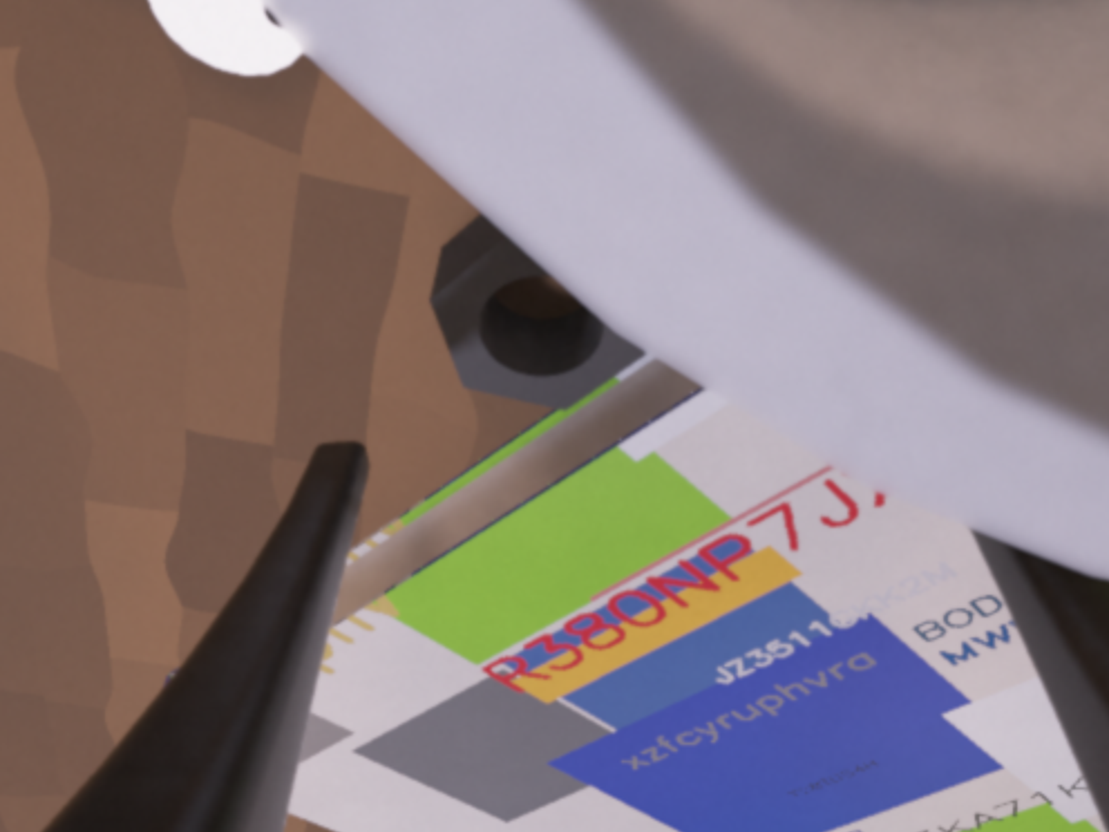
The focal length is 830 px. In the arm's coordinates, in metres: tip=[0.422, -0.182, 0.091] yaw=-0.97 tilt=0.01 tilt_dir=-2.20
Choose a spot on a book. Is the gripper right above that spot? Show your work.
Book: pixel (687, 665)
Where the gripper would land: (637, 310)
Error right in the image ≈ 0.010 m
Error up in the image ≈ -0.066 m
Image right, in the arm's axes = (cos(yaw), sin(yaw)) = (cos(-0.97), sin(-0.97)) = (0.565, -0.825)
Image up, in the arm's axes = (-sin(yaw), cos(yaw)) = (0.825, 0.565)
Move = error right × image right + error up × image up = 0.010 × (0.565, -0.825) + (-0.066) × (0.825, 0.565) = (-0.049, -0.046) m
New position = tip + move = (0.422, -0.182) + (-0.049, -0.046) = (0.373, -0.228) m
Length of the move = √((-0.049)² + (-0.046)²) = 0.067 m
Lined up (within 0.02 m)? 0.067 ≥ 0.02, so no
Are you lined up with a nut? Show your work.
Nut: pixel (513, 338)
Where the gripper would land: (637, 310)
Error right in the image ≈ -0.018 m
Error up in the image ≈ 0.000 m
Image right, in the arm's axes = (cos(yaw), sin(yaw)) = (cos(-0.97), sin(-0.97)) = (0.565, -0.825)
Image up, in the arm's axes = (-sin(yaw), cos(yaw)) = (0.825, 0.565)
Move = error right × image right + error up × image up = -0.018 × (0.565, -0.825) + 0.000 × (0.825, 0.565) = (-0.010, 0.015) m
New position = tip + move = (0.422, -0.182) + (-0.010, 0.015) = (0.412, -0.167) m
Length of the move = √((-0.010)² + 0.015²) = 0.018 m
Lined up (within 0.02 m)? 0.018 < 0.02, so yes
